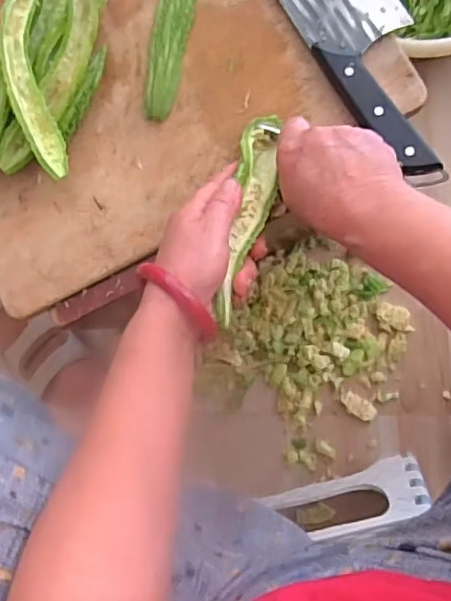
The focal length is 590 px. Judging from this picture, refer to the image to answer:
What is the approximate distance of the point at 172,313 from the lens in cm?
39.4

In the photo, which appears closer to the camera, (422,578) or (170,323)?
(422,578)

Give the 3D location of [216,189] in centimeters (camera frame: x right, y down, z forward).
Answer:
(-0.7, -8.5, 44.5)

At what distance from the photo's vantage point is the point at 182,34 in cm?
48.3

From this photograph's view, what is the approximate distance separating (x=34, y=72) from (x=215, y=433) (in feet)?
1.478

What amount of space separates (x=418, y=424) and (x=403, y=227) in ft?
1.314

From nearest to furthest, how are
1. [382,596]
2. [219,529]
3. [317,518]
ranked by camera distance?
[382,596]
[219,529]
[317,518]

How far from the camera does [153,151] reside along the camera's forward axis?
49.5 cm

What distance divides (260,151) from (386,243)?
6.00 inches

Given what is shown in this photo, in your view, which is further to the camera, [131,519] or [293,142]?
[293,142]

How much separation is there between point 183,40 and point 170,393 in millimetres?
300

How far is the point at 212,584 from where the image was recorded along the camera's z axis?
0.402 m

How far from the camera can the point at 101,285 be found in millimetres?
504

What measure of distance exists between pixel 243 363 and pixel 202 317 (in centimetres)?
31.0

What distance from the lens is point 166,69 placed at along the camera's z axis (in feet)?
1.580

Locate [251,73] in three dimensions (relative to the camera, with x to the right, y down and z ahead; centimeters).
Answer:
(2.2, -19.1, 48.6)

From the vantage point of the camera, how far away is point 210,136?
0.488 meters

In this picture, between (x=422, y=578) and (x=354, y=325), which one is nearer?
(x=422, y=578)

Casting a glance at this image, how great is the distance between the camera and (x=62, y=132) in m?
0.474

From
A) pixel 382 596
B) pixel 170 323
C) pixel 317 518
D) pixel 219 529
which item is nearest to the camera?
pixel 382 596

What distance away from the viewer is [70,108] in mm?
475

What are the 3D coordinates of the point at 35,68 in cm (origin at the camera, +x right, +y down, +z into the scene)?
(-15.9, -19.4, 47.0)

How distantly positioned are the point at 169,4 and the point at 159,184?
0.153 meters
